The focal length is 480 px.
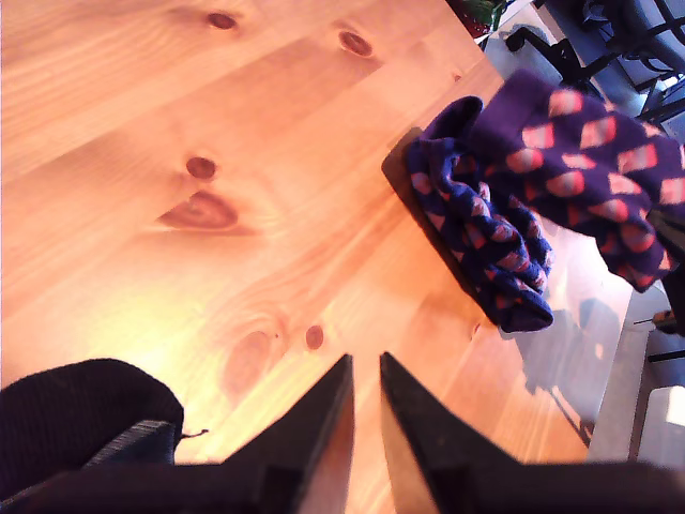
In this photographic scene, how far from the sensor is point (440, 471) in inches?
2.82

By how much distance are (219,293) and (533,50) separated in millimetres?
2879

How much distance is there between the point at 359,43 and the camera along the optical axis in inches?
14.62

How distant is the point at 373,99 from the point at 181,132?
155mm

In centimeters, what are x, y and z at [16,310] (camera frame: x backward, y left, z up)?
(-19.3, 13.4, -1.7)

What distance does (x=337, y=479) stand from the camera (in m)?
0.101

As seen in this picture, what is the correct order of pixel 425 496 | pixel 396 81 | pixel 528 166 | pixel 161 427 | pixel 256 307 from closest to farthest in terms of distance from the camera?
pixel 425 496
pixel 161 427
pixel 256 307
pixel 528 166
pixel 396 81

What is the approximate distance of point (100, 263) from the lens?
0.216m

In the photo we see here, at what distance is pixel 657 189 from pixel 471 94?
0.651ft

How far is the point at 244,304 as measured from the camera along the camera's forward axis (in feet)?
0.819

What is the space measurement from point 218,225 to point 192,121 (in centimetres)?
6.1

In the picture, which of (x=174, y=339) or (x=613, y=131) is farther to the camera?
(x=613, y=131)

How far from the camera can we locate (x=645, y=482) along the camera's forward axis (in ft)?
0.176

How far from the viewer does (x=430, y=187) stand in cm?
33.0

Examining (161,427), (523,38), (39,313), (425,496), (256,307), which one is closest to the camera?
(425,496)

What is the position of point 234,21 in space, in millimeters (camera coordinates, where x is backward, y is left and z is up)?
(-307, 75, 154)

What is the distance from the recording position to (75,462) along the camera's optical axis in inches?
6.79

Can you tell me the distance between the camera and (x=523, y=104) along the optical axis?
0.296 meters

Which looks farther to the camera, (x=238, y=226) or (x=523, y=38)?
(x=523, y=38)

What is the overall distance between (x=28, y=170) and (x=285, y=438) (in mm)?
193

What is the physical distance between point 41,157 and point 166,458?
14.3 centimetres

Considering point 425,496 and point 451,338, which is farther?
point 451,338

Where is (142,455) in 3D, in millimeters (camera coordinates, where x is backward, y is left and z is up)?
(-172, 75, -67)
